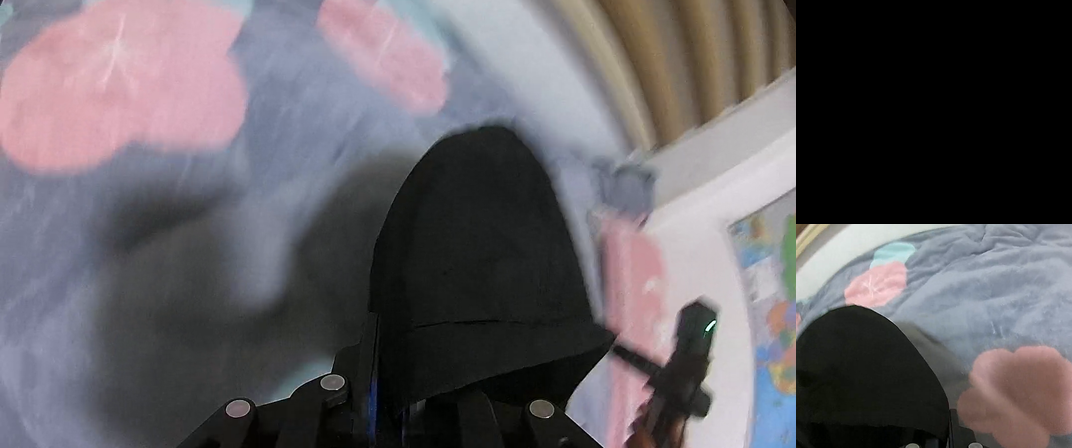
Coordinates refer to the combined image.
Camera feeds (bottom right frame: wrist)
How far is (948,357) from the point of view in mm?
250

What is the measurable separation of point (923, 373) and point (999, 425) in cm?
11.0

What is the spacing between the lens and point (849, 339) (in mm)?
173

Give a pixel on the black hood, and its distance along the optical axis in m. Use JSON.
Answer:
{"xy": [854, 373], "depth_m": 0.147}

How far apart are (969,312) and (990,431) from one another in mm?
182

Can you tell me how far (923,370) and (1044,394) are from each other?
0.467 feet

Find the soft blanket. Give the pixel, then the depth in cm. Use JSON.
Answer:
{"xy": [1045, 298], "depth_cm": 23.4}

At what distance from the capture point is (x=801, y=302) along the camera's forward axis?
0.689 m

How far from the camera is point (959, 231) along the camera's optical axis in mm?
415

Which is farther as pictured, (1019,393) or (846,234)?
(846,234)

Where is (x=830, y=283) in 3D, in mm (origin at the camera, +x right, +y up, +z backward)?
(-407, 229, -589)

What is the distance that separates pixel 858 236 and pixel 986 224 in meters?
0.397

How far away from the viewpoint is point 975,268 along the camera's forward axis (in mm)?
327

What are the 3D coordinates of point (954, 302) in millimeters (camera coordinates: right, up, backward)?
(35, 61, -305)

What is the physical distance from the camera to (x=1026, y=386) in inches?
7.09

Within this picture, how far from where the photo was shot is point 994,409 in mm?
181

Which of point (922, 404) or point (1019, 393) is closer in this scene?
point (922, 404)

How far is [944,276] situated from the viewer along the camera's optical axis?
35.2 cm

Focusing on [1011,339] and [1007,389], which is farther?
[1011,339]
